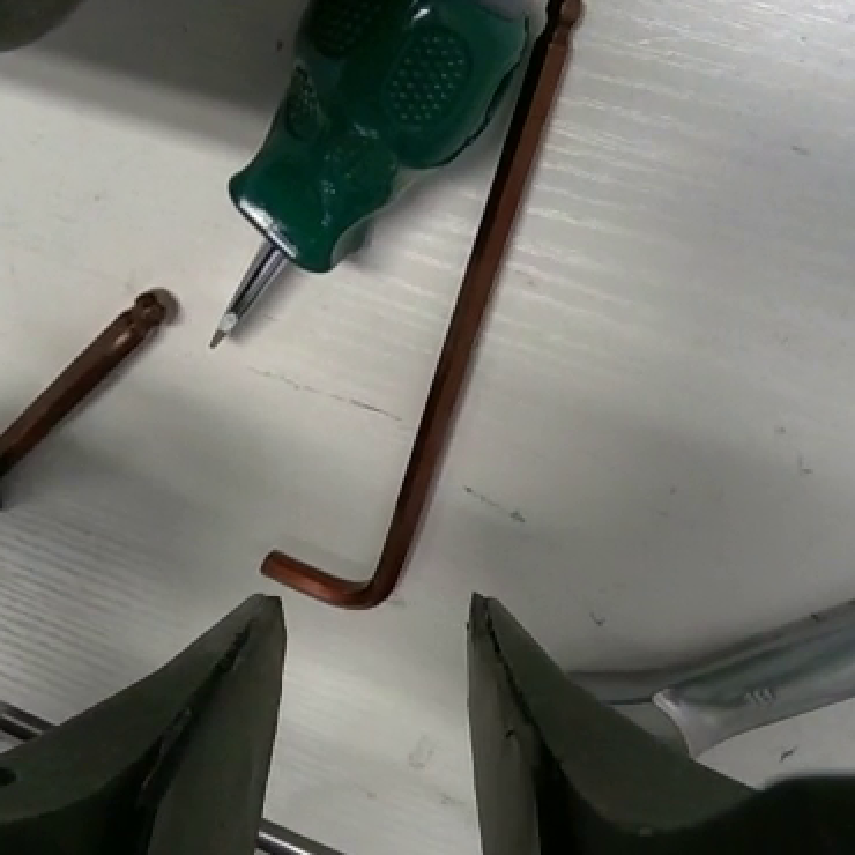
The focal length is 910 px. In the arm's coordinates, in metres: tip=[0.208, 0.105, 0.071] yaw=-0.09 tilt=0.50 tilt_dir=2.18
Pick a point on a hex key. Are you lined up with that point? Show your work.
Hex key: pixel (562, 12)
Where the gripper would land: (479, 460)
Gap right in the picture ≈ 0.011 m
Gap up in the picture ≈ 0.088 m
Picture right, in the arm's axes = (cos(yaw), sin(yaw)) = (cos(-0.09), sin(-0.09)) = (0.996, -0.090)
Picture up, in the arm's axes = (-sin(yaw), cos(yaw)) = (0.090, 0.996)
Move = gap right × picture right + gap up × picture up = 0.011 × (0.996, -0.090) + 0.088 × (0.090, 0.996) = (0.019, 0.087) m
Target = tip + move = (0.208, 0.105) + (0.019, 0.087) = (0.227, 0.192) m
Length of the move = √(0.019² + 0.087²) = 0.089 m
Lined up (within 0.02 m)? 0.089 ≥ 0.02, so no
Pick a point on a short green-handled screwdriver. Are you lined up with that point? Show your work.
Short green-handled screwdriver: pixel (414, 35)
Where the gripper would land: (479, 460)
Gap right in the picture ≈ -0.006 m
Gap up in the picture ≈ 0.085 m
Picture right, in the arm's axes = (cos(yaw), sin(yaw)) = (cos(-0.09), sin(-0.09)) = (0.996, -0.090)
Picture up, in the arm's axes = (-sin(yaw), cos(yaw)) = (0.090, 0.996)
Move = gap right × picture right + gap up × picture up = -0.006 × (0.996, -0.090) + 0.085 × (0.090, 0.996) = (0.002, 0.085) m
Target = tip + move = (0.208, 0.105) + (0.002, 0.085) = (0.210, 0.190) m
Length of the move = √(0.002² + 0.085²) = 0.085 m
Lined up (within 0.02 m)? 0.085 ≥ 0.02, so no
